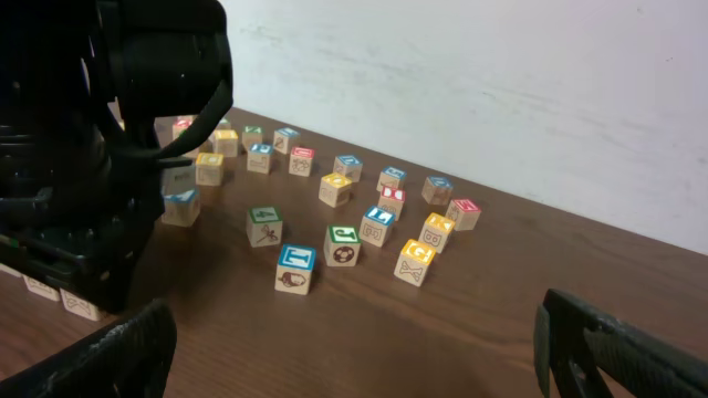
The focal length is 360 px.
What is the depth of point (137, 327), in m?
0.075
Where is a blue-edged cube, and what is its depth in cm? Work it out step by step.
Position in the image: (295, 261)
Opposite edges: (291, 291), (299, 246)
Size in the image = √((299 − 291)² + (291 − 246)²) = 46 px
Real size ≈ 4.1 cm
Distance = focal length × real size ÷ size in the image = 360 × 4.1 ÷ 46 = 32.1 cm
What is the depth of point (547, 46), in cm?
49.8
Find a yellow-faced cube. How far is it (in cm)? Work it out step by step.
Position in the image: (416, 255)
Opposite edges: (406, 281), (422, 243)
Size in the image = √((422 − 406)² + (281 − 243)²) = 41 px
Real size ≈ 4.2 cm
Distance = focal length × real size ÷ size in the image = 360 × 4.2 ÷ 41 = 36.9 cm
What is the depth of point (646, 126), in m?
0.501
